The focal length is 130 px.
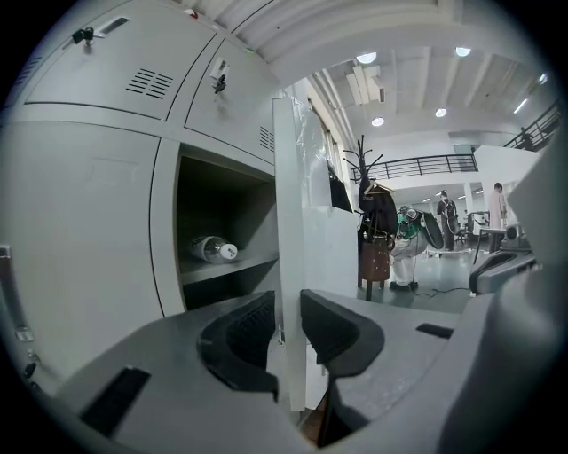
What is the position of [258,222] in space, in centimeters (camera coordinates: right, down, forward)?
(-9.2, -0.9, 45.0)

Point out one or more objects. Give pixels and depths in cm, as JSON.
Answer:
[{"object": "coat stand", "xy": [361, 160], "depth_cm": 105.9}]

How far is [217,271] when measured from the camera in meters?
0.24

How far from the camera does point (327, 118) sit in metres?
3.63

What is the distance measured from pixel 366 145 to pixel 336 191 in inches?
225.27

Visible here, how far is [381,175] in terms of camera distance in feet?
15.52

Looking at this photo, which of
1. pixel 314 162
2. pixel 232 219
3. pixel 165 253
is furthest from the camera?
pixel 314 162

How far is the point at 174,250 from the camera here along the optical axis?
147 millimetres

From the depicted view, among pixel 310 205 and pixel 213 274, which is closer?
pixel 213 274

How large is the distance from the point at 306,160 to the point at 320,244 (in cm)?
44.8

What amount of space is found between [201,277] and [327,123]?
5434 millimetres

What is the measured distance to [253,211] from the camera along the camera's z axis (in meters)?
0.46

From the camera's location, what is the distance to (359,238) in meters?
1.05

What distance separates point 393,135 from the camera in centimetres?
404.1

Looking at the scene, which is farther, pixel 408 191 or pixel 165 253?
pixel 408 191

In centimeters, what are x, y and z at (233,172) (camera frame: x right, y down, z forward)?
(-11.5, -11.6, 27.5)

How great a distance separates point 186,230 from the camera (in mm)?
448

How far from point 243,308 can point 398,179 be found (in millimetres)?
6384
